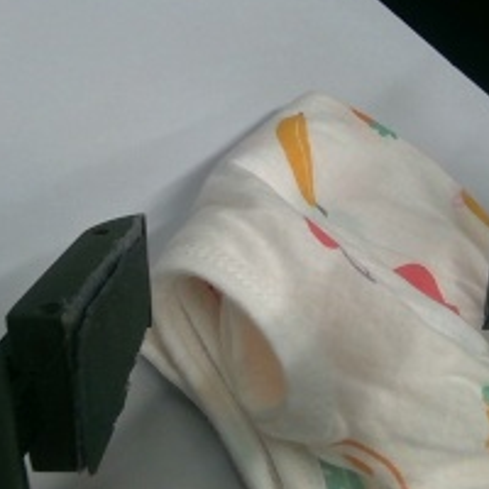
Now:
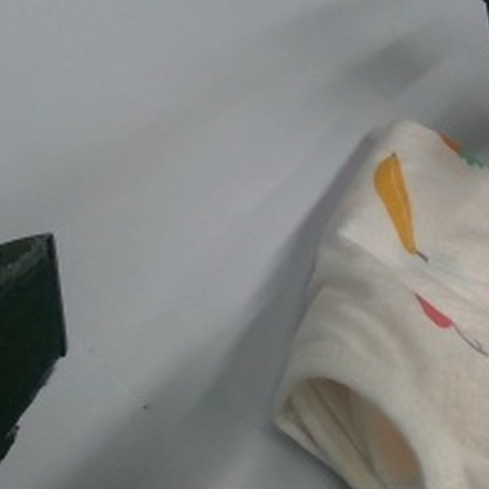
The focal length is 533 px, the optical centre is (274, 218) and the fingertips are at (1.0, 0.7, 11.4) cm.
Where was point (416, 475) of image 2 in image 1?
[280, 388]
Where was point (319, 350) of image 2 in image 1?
[188, 249]
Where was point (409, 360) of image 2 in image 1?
[287, 271]
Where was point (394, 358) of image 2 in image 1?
[271, 266]
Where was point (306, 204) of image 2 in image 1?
[207, 150]
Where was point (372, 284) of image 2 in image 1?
[256, 198]
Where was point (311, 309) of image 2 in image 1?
[189, 221]
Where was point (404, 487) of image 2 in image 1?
[266, 409]
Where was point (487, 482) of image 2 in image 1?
[361, 406]
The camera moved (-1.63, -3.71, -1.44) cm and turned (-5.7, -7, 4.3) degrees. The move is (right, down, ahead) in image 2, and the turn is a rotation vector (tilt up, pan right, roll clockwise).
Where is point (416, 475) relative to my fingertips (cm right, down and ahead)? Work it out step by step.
Same point in image 1: (280, 388)
Lens distortion: small
With the camera's turn undone = (280, 388) rotated by (5.7, 7, -4.3) degrees = (355, 329)
Disparity in y = 329 - 475 = -146 px
Pixels from centre = 329 - 218 = 111 px
Depth = (focal length · move down - pixels from centre · move ahead) / disparity = (533 · (-3.71) - 111 · (-1.44)) / (-146) = (-1977.43 - (-159.84)) / (-146) = -1817.59 / (-146) = 12.4 cm
Right of the camera = (x - centre x) · depth / focal length = (416 - 274) · 12.4 / 533 = 3.3 cm
Down from the camera = (y - centre y) · depth / focal length = (475 - 218) · 12.4 / 533 = 6.0 cm
From the fingertips = (right, down, depth) - fingertips = (3.3, 6.0, 12.4) - (1.0, 0.7, 11.4) = (2.3, 5.3, 1.0) cm
If I closed now, would that point be between the fingertips? no
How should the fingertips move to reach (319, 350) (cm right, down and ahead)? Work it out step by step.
Same point in image 1: (188, 249)
Lens distortion: small
With the camera's turn undone = (188, 249) rotated by (5.7, 7, -4.3) degrees = (254, 200)
Disparity in y = 200 - 350 = -150 px
Pixels from centre = 200 - 218 = -18 px
Depth = (focal length · move down - pixels from centre · move ahead) / disparity = (533 · (-3.71) - (-18) · (-1.44)) / (-150) = (-1977.43 - 25.92) / (-150) = -2003.35 / (-150) = 13.4 cm
Right of the camera = (x - centre x) · depth / focal length = (319 - 274) · 13.4 / 533 = 1.1 cm
Down from the camera = (y - centre y) · depth / focal length = (350 - 218) · 13.4 / 533 = 3.3 cm
From the fingertips = (right, down, depth) - fingertips = (1.1, 3.3, 13.4) - (1.0, 0.7, 11.4) = (0.1, 2.6, 2.0) cm
If I closed now, would that point be between the fingertips? no
